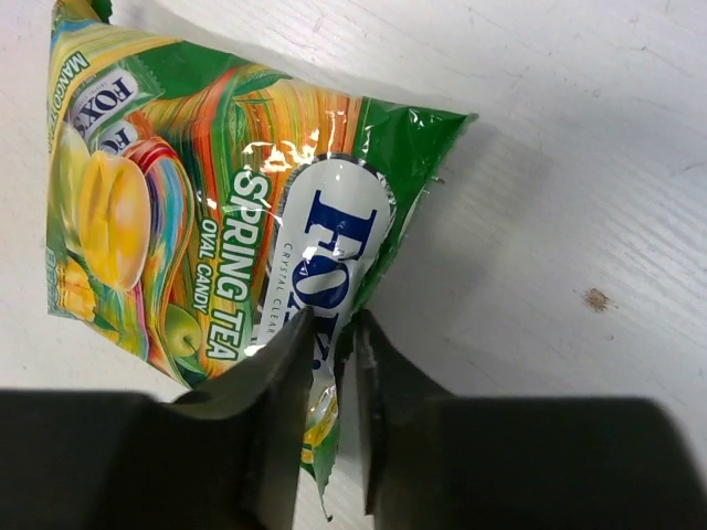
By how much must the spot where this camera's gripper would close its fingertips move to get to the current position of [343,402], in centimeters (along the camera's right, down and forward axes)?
(0.2, 3.1, 0.7)

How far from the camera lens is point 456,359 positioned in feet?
0.444

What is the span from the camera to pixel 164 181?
0.432ft

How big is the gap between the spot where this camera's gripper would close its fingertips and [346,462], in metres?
0.056

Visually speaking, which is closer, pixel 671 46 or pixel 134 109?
pixel 671 46

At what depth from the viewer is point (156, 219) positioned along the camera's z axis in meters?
0.137

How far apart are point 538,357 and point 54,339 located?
240 mm

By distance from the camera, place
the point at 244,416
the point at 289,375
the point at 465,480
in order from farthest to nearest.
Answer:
1. the point at 289,375
2. the point at 244,416
3. the point at 465,480

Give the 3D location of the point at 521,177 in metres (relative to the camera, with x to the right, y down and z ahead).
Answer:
(0.046, -0.026, 0.118)

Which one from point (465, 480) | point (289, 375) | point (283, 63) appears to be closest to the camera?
point (465, 480)

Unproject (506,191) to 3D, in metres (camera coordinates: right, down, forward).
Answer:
(0.043, -0.022, 0.120)

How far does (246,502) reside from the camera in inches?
2.70

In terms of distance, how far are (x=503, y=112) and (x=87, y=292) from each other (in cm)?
15.8

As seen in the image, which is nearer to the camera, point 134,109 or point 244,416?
point 244,416

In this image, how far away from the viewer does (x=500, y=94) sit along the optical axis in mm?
117

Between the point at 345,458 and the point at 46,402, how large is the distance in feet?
0.467

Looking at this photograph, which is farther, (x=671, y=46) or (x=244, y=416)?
(x=671, y=46)

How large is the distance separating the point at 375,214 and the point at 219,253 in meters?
0.051

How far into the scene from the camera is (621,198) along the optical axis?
0.357ft

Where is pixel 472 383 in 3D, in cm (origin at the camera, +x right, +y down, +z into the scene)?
(3.7, 3.5, 13.5)

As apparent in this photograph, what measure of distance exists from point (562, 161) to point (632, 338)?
50 millimetres

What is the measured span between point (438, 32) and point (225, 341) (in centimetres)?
11.8

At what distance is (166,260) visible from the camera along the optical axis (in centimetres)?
14.3

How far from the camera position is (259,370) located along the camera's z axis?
91mm

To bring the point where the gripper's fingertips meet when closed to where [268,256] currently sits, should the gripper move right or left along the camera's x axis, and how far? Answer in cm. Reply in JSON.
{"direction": "left", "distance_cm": 2.0}

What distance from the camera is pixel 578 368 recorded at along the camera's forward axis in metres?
0.120

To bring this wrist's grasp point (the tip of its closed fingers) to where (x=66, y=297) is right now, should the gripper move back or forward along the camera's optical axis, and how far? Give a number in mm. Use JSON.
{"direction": "forward", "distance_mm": 21}
